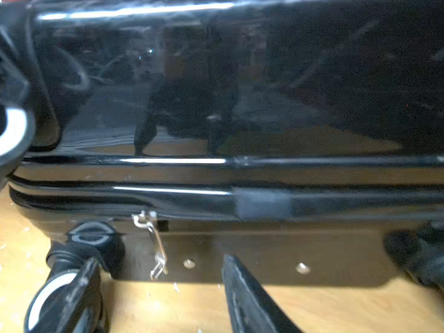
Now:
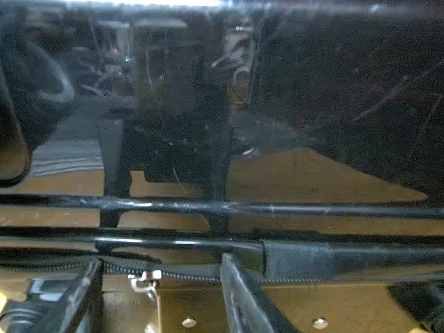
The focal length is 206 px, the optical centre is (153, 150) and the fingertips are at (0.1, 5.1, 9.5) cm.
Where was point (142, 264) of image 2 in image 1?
[145, 207]
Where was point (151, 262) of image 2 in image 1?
[152, 207]
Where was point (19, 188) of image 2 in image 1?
[55, 151]
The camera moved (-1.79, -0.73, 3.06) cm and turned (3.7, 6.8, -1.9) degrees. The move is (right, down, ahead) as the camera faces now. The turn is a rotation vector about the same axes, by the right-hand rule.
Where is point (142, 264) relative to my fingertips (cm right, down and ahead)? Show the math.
Match in image 1: (145, 207)
Lens distortion: small
With the camera's turn undone = (145, 207) rotated by (-3.7, -6.8, 1.9) degrees = (118, 222)
Shift in y = 222 - 264 = -42 px
Pixels from centre = 222 - 150 = 72 px
Depth = (focal length * move down - pixels from centre * move ahead) / shift = (206 * (-0.73) - 72 * 3.06) / (-42) = (-150.38 - 220.32) / (-42) = -370.7 / (-42) = 8.8 cm
Right of the camera ≈ -0.4 cm
Down from the camera ≈ 4.6 cm
Offset = (right, down, depth) - fingertips = (-0.4, 4.6, 8.8) - (0.1, 5.1, 9.5) = (-0.5, -0.5, -0.7) cm
Is that point where the fingertips would close? yes
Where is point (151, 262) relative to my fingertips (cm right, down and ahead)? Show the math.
Match in image 1: (152, 207)
Lens distortion: small
With the camera's turn undone = (152, 207) rotated by (-3.7, -6.8, 1.9) degrees = (125, 222)
Shift in y = 222 - 262 = -40 px
Pixels from centre = 222 - 150 = 72 px
Depth = (focal length * move down - pixels from centre * move ahead) / shift = (206 * (-0.73) - 72 * 3.06) / (-40) = (-150.38 - 220.32) / (-40) = -370.7 / (-40) = 9.3 cm
Right of the camera ≈ -0.1 cm
Down from the camera ≈ 4.7 cm
Offset = (right, down, depth) - fingertips = (-0.1, 4.7, 9.3) - (0.1, 5.1, 9.5) = (-0.2, -0.4, -0.2) cm
Is that point where the fingertips would close? yes
